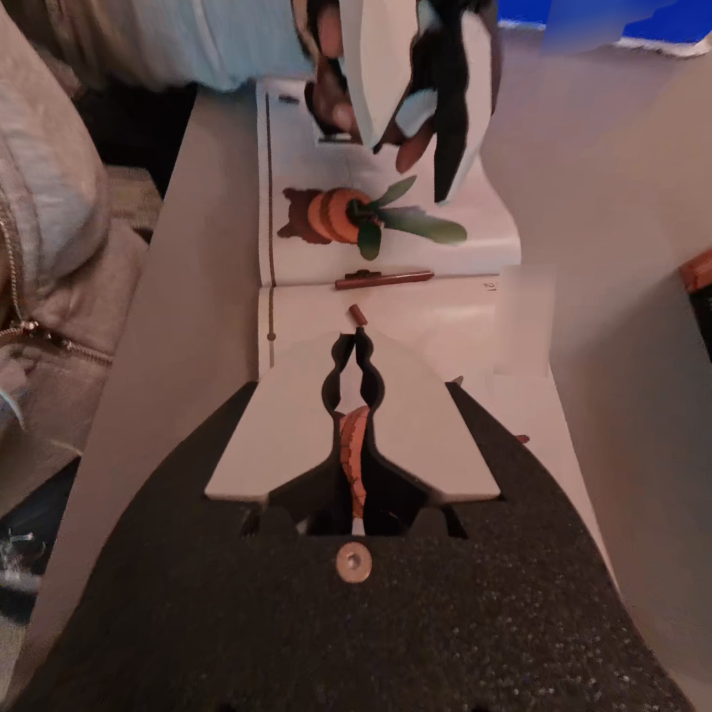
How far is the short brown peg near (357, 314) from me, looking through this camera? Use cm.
18.2

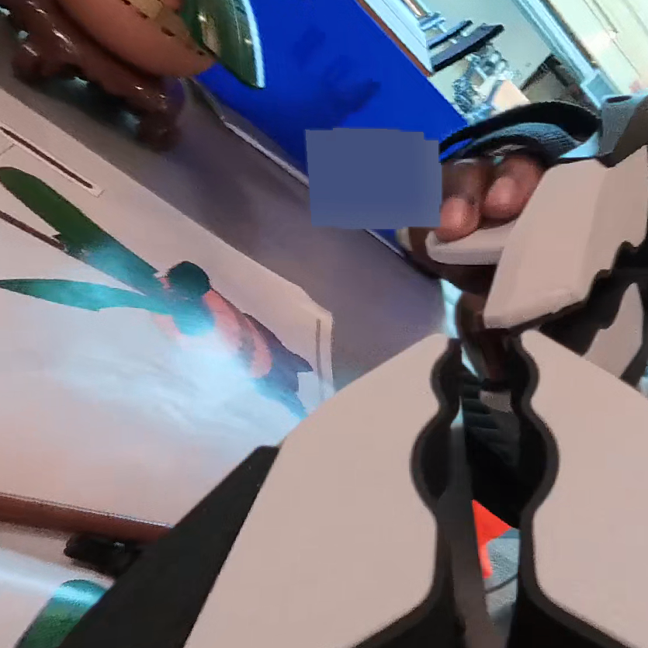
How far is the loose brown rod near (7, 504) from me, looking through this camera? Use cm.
14.7

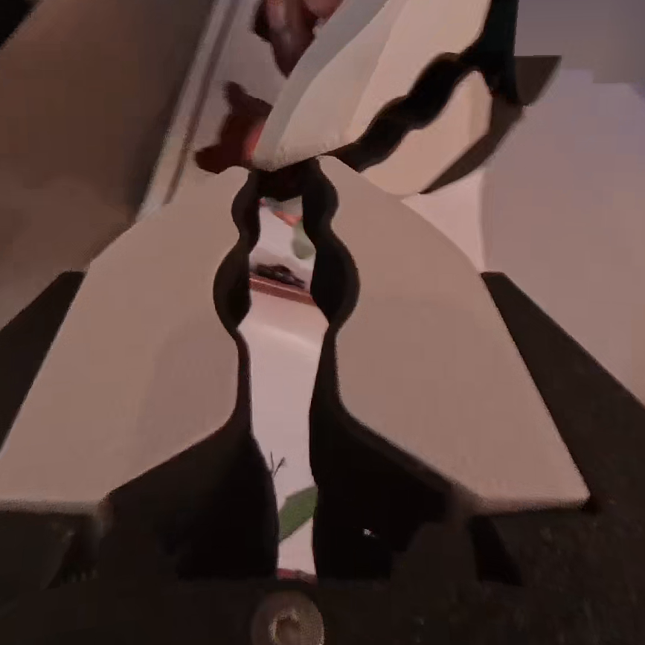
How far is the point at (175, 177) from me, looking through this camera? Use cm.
22.9

